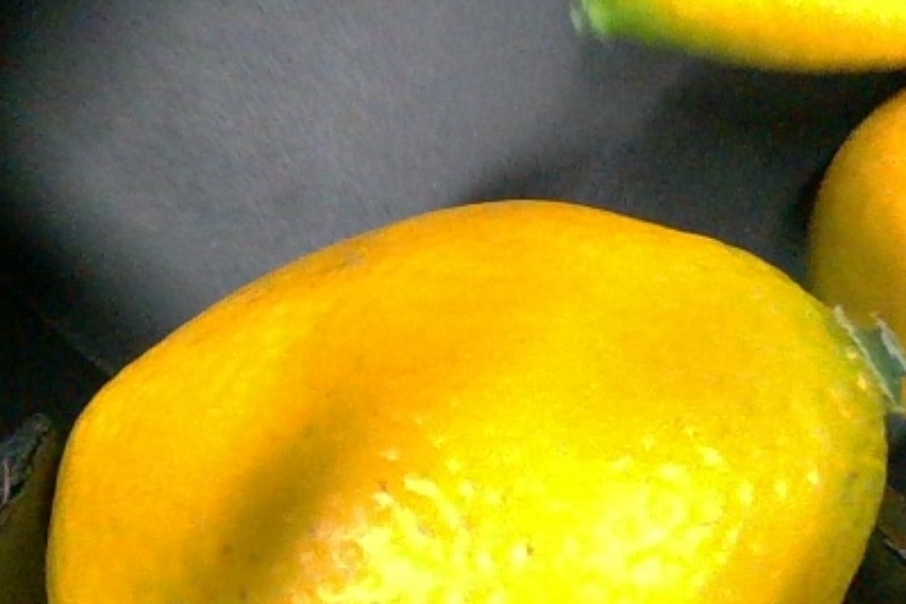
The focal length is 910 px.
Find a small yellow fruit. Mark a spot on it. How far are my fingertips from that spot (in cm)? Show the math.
Where the fingertips would meet: pixel (407, 452), depth ~ 10.0 cm
Small yellow fruit: pixel (500, 493), depth ~ 6.7 cm
Forward = object depth - fingertip depth = 6.7 - 10.0 = -3.3 cm
Right of the fingertips ~ 0.4 cm
Down from the fingertips ~ -0.4 cm
Distance = sqrt(forward**2 + right**2 + down**2) = sqrt((-3.3)**2 + 0.4**2 + (-0.4)**2) = 3.3 cm
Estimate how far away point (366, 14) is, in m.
0.175
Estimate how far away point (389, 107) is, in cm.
17.6
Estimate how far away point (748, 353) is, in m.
0.073
